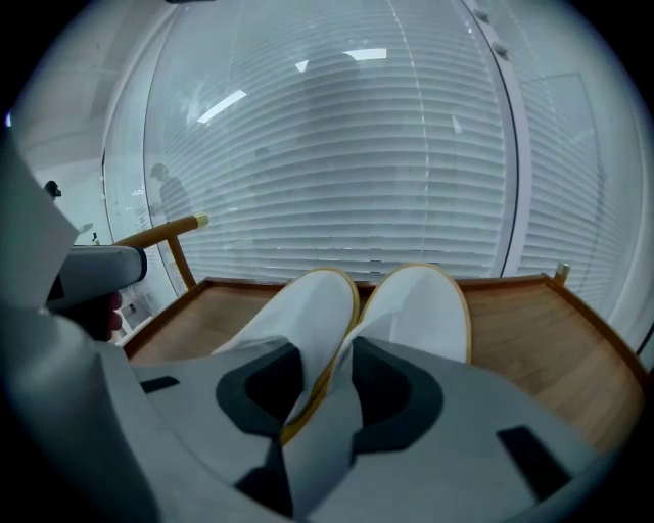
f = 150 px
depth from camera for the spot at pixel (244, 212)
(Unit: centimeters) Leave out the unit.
29.6
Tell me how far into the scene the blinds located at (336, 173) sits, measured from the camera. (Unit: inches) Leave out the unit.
8.9
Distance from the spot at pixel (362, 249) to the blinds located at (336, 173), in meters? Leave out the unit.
0.134
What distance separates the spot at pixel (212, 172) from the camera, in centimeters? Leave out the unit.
27.6
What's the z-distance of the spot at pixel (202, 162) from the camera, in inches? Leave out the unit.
10.7
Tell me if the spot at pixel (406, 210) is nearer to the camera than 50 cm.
yes
